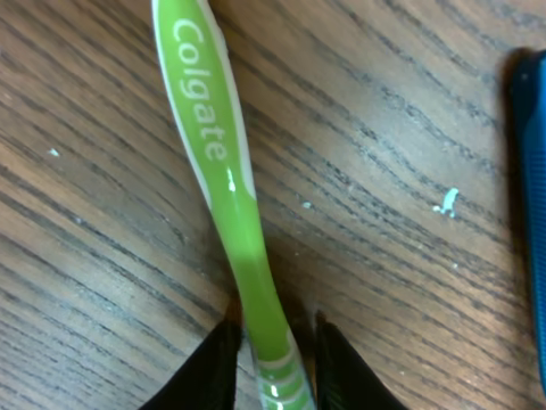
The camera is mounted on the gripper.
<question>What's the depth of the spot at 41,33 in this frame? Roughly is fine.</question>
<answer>The camera is 80 mm from the spot at 41,33.</answer>
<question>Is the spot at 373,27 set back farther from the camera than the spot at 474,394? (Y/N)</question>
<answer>N</answer>
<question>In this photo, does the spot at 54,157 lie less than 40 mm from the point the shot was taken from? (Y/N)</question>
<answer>N</answer>
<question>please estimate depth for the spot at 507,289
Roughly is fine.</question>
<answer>98 mm from the camera.</answer>
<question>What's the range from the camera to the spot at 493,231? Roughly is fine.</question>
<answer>Depth: 94 mm.</answer>
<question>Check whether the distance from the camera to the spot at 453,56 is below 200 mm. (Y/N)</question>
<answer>Y</answer>
